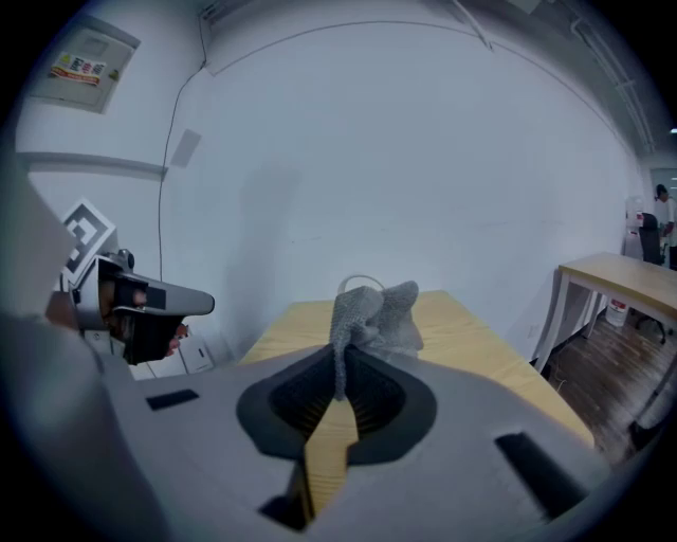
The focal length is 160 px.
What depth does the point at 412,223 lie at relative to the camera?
1.656 ft

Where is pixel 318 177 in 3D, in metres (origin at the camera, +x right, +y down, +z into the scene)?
(-0.076, -0.316, 0.511)

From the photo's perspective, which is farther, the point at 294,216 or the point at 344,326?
the point at 294,216

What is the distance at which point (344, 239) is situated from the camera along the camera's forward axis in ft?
1.799

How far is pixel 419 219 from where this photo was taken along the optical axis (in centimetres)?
49.8

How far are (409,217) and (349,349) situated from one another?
0.517 metres

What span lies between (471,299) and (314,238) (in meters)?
0.656

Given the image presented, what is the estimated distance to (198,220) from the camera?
604 millimetres

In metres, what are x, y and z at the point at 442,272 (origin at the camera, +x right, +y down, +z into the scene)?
(0.372, 0.018, 0.523)

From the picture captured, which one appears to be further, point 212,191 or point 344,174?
point 212,191

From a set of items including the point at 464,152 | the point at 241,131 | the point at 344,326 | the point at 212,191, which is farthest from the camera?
the point at 212,191

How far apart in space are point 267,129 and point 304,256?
544 mm

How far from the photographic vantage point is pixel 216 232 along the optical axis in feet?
1.988

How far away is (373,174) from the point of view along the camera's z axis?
48.6 centimetres

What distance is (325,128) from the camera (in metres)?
0.466

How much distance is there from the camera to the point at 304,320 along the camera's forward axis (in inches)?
18.63

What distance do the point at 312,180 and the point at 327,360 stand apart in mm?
568

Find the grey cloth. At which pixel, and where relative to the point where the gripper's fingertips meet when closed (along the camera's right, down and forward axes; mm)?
[373,315], offset (30, -19, 0)
